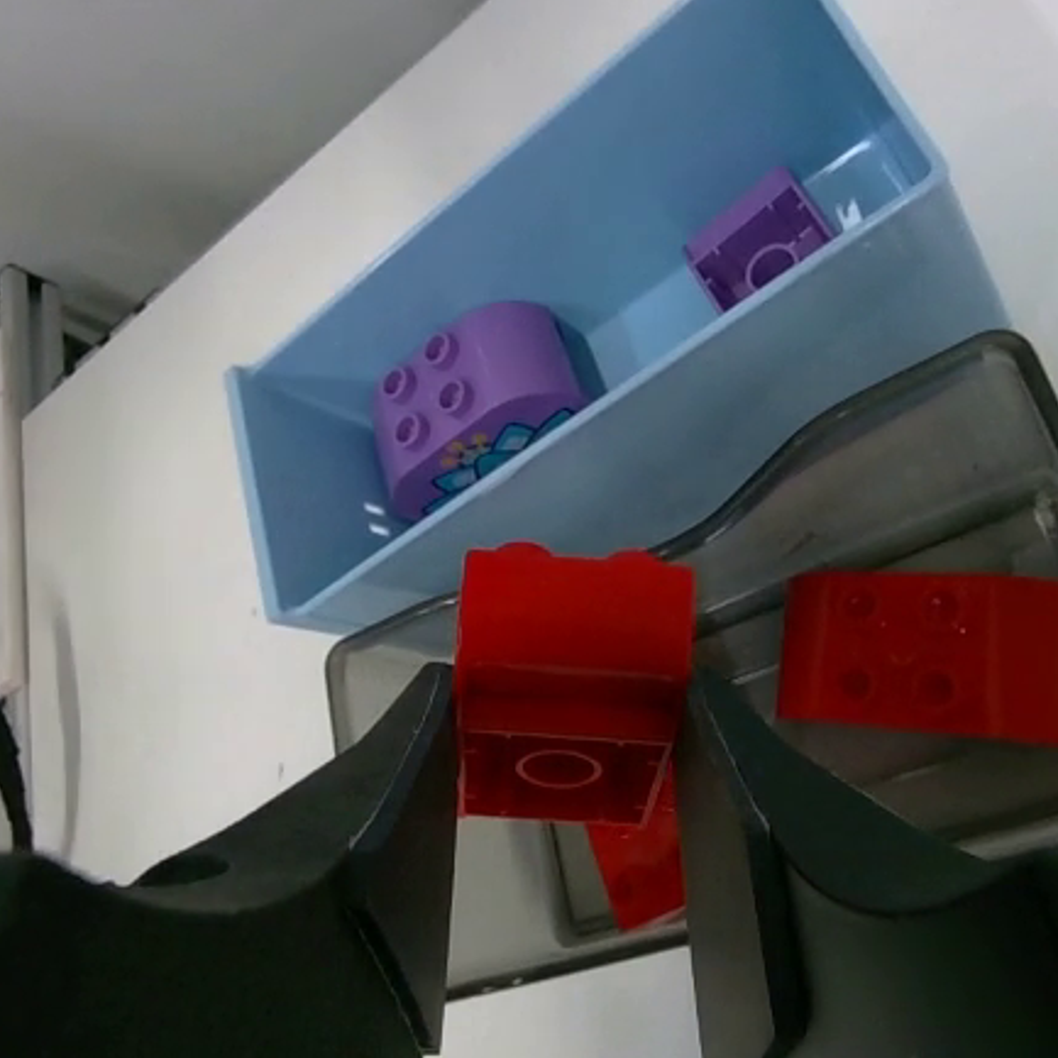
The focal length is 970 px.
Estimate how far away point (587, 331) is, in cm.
26.9
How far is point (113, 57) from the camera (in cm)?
43.5
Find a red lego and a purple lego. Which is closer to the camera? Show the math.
Red lego: pixel (937, 653), depth ≈ 18.9 cm
Purple lego: pixel (489, 384), depth ≈ 24.2 cm
Compare the depths: 18.9 < 24.2
Closer to the camera: red lego
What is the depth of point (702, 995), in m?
0.12
